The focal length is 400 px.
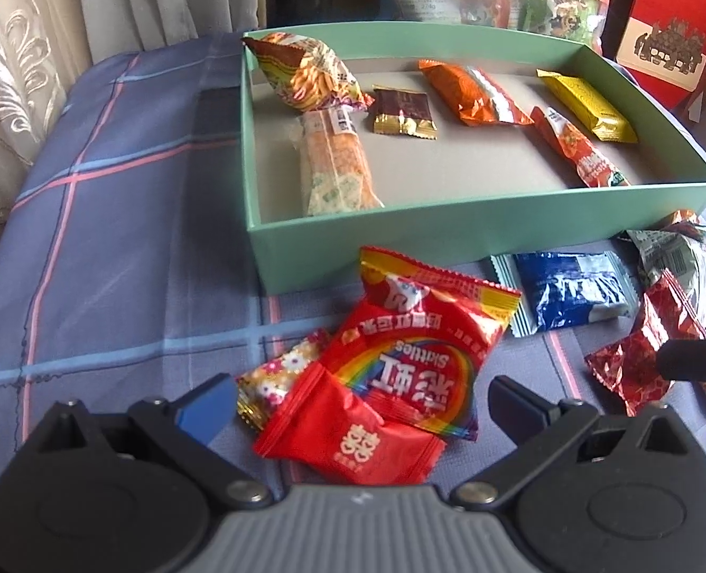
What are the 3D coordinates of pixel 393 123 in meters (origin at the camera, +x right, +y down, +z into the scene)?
(0.031, -0.124, 0.281)

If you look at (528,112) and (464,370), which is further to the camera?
(528,112)

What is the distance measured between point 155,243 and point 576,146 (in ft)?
1.075

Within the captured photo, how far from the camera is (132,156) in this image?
0.271m

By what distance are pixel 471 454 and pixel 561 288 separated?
0.352 ft

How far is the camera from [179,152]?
270 millimetres

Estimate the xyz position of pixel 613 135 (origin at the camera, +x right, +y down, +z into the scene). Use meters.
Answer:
(0.253, -0.147, 0.300)

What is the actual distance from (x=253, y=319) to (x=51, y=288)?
14.9 cm

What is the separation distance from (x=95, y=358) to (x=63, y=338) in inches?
1.24

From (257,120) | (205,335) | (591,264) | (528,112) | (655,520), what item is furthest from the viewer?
(528,112)

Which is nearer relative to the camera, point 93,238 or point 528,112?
point 93,238

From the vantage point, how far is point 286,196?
245mm

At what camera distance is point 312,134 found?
0.775ft

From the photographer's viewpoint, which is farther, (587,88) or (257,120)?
(587,88)

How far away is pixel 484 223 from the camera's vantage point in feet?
0.633

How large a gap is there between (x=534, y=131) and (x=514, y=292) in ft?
0.662

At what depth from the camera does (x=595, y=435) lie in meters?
0.077

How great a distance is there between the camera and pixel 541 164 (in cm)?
27.7

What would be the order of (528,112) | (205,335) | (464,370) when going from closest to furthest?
(464,370), (205,335), (528,112)

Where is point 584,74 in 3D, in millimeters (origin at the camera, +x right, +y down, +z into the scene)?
(268, -246, 349)

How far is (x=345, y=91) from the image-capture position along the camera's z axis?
0.278 metres

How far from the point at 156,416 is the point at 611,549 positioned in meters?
0.096

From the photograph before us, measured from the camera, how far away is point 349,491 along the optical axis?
6.1 centimetres
